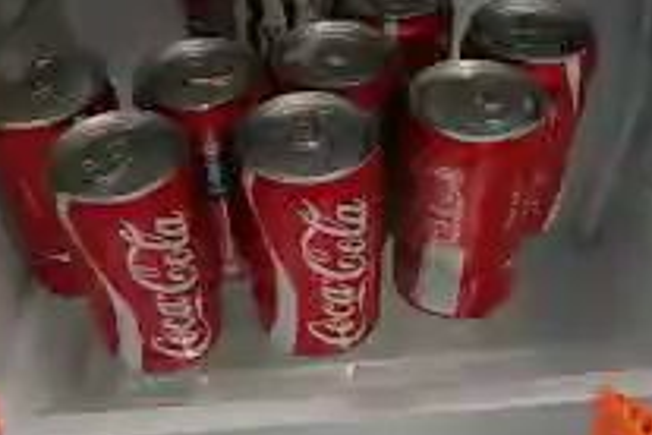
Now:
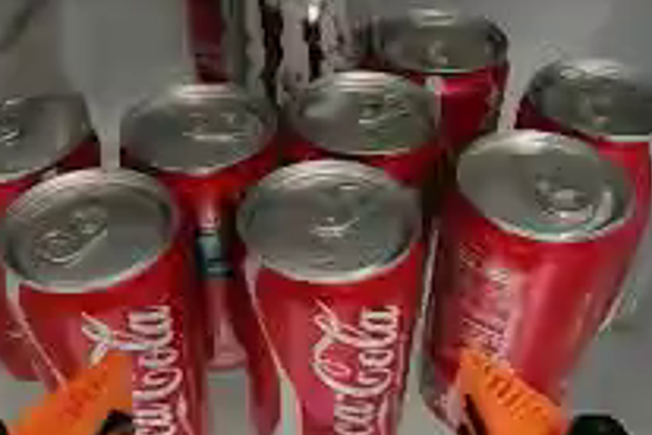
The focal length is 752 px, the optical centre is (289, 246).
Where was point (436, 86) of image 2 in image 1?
[393, 29]
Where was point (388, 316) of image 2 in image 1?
[359, 210]
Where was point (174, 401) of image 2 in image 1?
[193, 296]
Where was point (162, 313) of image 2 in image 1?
[179, 219]
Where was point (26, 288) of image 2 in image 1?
[74, 201]
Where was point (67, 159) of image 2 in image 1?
[92, 105]
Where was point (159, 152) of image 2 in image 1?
[166, 95]
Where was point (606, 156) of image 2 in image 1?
[532, 76]
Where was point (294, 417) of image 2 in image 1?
[289, 303]
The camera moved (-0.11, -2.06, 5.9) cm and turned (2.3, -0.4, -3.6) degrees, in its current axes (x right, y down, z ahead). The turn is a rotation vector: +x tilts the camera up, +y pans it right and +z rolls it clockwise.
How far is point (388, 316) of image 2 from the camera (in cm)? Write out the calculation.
In image 1: (359, 210)
Lens distortion: small
Corrected for the turn = (359, 210) rotated by (-2.3, 0.4, 3.6) degrees = (365, 245)
Disparity in y = 245 - 316 = -71 px
Pixels from centre = 245 - 246 = -1 px
Depth = (focal length * move down - pixels from centre * move ahead) / disparity = (752 * (-2.06) - (-1) * 5.9) / (-71) = (-1549.12 - (-5.9)) / (-71) = -1543.22 / (-71) = 21.7 cm
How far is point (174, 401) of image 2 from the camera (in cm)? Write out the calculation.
In image 1: (193, 296)
Lens distortion: small
Corrected for the turn = (193, 296) rotated by (-2.3, 0.4, 3.6) degrees = (194, 320)
Disparity in y = 320 - 401 = -81 px
Pixels from centre = 320 - 246 = 74 px
Depth = (focal length * move down - pixels from centre * move ahead) / disparity = (752 * (-2.06) - 74 * 5.9) / (-81) = (-1549.12 - 436.6) / (-81) = -1985.72 / (-81) = 24.5 cm
